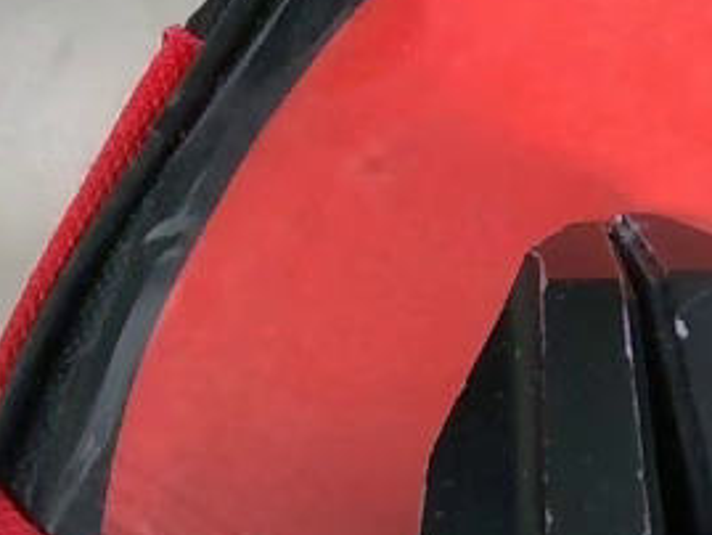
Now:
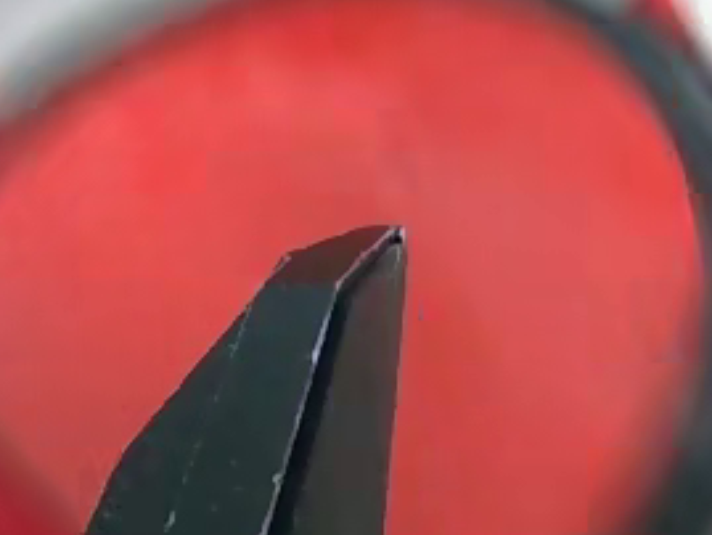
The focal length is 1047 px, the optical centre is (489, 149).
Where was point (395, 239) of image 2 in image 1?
on the gripper
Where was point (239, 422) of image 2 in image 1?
on the gripper
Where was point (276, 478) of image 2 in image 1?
on the gripper
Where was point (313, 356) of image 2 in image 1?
on the gripper
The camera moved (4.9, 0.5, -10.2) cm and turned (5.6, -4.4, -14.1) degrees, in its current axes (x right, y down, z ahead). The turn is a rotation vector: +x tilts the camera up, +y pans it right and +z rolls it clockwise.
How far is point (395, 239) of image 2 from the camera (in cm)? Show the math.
In image 1: it moves with the camera, so can't triangulate
Depth by eye ≈ 10.2 cm
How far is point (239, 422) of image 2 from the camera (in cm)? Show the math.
In image 1: it moves with the camera, so can't triangulate
Depth by eye ≈ 6.8 cm
